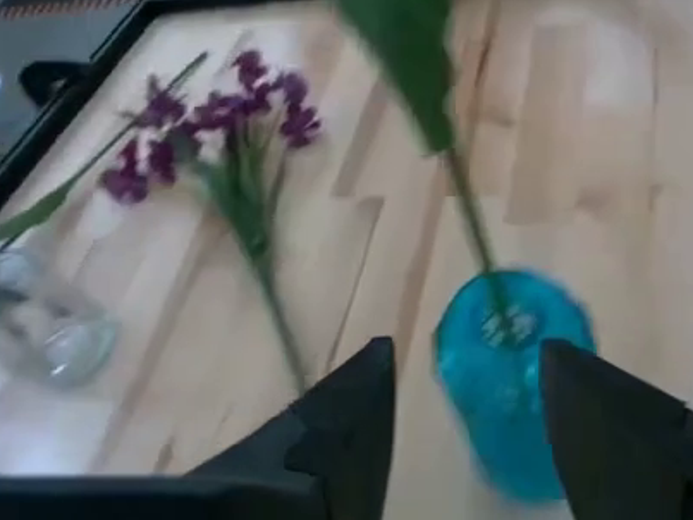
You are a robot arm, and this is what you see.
1. If you cut the photo in half but wanted to keep the blue patterned vase near (509, 367), which half would you throw away, right or left?
(1) right (2) left
2
2. In a camera frame with z pointing forward, is the z-offset from the purple flower near (217, 121) to the blue patterned vase near (509, 367) positive or negative?
(1) negative (2) positive
1
3. Viewed from the camera, which direction does the blue patterned vase near (509, 367) move if it trades places with the purple flower near (217, 121): right or left?
(1) left (2) right
1
